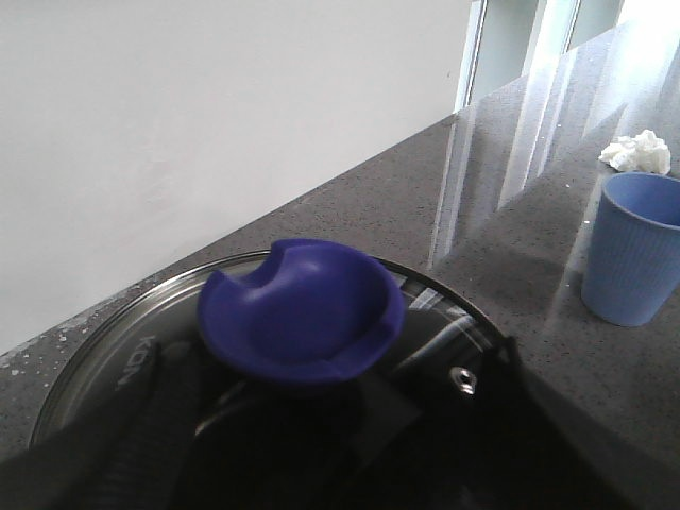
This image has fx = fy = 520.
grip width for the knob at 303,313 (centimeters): 6
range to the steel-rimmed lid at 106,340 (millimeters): 216
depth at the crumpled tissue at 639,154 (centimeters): 62
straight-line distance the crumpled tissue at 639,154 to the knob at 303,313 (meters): 0.59
